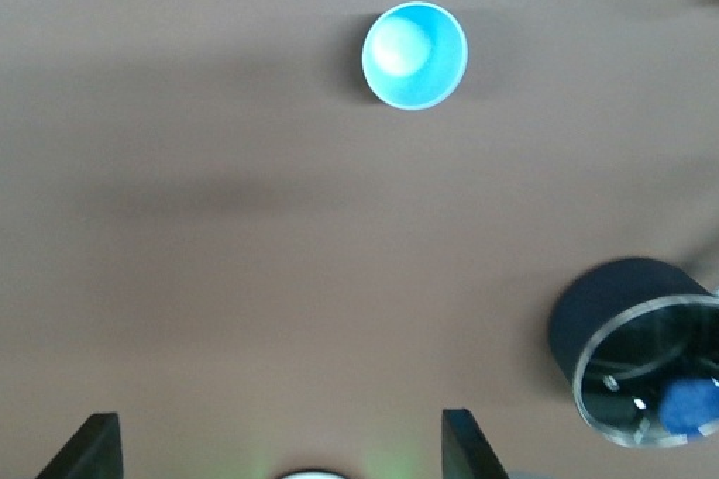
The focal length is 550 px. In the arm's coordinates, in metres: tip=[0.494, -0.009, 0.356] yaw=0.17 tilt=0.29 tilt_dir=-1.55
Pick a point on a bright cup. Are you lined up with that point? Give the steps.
Bright cup: pixel (415, 47)
Where the gripper would land: (319, 129)
Gap right in the picture ≈ 0.081 m
Gap up in the picture ≈ 0.072 m
Picture right, in the arm's axes = (cos(yaw), sin(yaw)) = (cos(0.17), sin(0.17)) = (0.986, 0.169)
Picture up, in the arm's axes = (-sin(yaw), cos(yaw)) = (-0.169, 0.986)
Move = gap right · picture right + gap up · picture up = 0.081 · (0.986, 0.169) + 0.072 · (-0.169, 0.986) = (0.068, 0.085) m
Goal = tip + move = (0.494, -0.009) + (0.068, 0.085) = (0.562, 0.076) m
Distance to move = √(0.068² + 0.085²) = 0.109 m
Lined up (within 0.02 m)? 0.109 ≥ 0.02, so no
